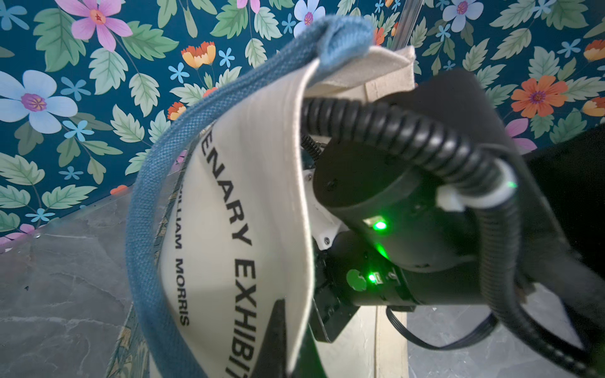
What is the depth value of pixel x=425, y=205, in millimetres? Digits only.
73

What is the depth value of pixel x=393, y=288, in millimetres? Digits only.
121

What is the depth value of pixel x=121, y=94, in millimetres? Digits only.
358

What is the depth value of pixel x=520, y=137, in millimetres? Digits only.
546

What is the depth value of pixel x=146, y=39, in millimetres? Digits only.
334

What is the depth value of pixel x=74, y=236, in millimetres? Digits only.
385

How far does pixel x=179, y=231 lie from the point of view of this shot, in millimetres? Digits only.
130

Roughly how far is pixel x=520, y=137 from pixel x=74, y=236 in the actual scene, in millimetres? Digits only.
1023

